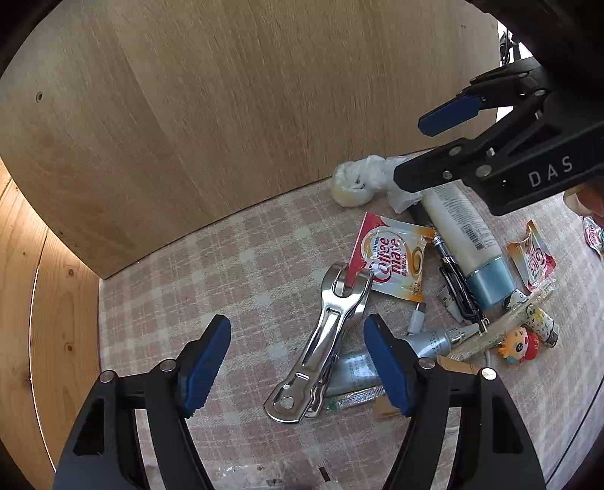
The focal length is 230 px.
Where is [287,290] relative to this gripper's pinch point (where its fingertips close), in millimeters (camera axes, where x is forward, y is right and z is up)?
(37, -8, 10)

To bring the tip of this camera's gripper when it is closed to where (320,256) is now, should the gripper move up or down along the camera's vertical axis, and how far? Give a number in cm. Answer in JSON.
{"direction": "up", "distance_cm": 3.4}

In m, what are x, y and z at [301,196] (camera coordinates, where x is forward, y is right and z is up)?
(0.204, 0.003, 0.054)

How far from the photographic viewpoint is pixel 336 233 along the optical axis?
182mm

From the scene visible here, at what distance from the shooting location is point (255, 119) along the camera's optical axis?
0.490 feet

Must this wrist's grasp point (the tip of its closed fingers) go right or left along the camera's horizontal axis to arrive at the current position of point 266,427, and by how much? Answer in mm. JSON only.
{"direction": "left", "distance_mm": 22}

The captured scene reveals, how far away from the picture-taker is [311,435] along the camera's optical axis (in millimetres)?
118

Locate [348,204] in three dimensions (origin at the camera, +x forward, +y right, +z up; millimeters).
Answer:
(191, 43, 44)

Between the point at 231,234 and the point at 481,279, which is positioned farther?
the point at 231,234

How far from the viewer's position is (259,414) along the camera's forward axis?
130 millimetres

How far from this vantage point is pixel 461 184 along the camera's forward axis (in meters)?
0.184

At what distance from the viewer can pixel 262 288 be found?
17.2 cm

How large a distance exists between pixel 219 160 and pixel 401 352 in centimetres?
17.6

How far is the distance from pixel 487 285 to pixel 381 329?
0.294 feet

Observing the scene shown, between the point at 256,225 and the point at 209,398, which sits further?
the point at 256,225

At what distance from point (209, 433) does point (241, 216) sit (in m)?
0.187

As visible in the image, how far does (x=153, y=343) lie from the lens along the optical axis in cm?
16.4

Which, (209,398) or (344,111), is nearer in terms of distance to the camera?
(209,398)

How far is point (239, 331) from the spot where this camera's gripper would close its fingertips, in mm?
56

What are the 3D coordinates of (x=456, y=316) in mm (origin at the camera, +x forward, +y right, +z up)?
(133, 111, -43)

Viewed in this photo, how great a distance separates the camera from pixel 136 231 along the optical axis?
184 millimetres

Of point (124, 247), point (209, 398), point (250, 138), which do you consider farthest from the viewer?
point (124, 247)

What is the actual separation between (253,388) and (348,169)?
18.8 centimetres

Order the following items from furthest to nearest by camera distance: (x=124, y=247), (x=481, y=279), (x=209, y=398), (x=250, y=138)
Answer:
(x=124, y=247)
(x=250, y=138)
(x=209, y=398)
(x=481, y=279)

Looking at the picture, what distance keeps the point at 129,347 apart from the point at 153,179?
6.19 inches

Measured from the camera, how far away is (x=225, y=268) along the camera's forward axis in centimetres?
18.5

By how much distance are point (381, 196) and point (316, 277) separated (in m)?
0.093
